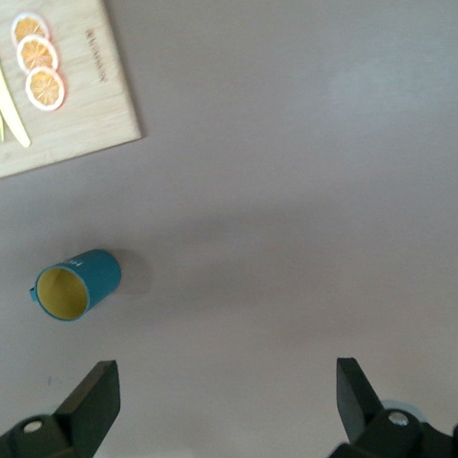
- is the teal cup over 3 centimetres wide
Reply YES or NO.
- YES
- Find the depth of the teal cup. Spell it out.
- Fifty-seven centimetres
